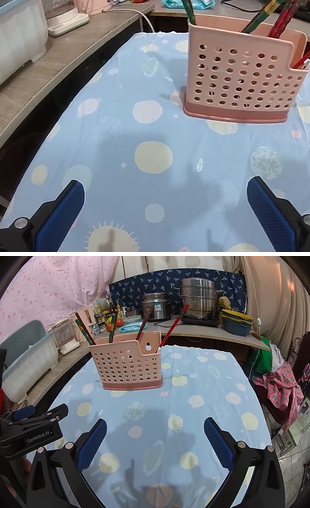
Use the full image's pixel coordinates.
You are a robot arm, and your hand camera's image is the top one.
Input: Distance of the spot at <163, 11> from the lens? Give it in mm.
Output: About 657 millimeters from the camera.
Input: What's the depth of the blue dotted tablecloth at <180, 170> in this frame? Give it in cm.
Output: 25.5 centimeters or so.
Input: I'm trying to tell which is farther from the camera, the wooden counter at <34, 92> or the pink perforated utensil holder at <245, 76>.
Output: The wooden counter.
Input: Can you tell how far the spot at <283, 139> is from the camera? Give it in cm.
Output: 26.5 centimeters from the camera.
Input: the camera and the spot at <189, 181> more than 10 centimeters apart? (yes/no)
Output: Yes.
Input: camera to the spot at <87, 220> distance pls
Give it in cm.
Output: Depth: 21.7 centimeters.
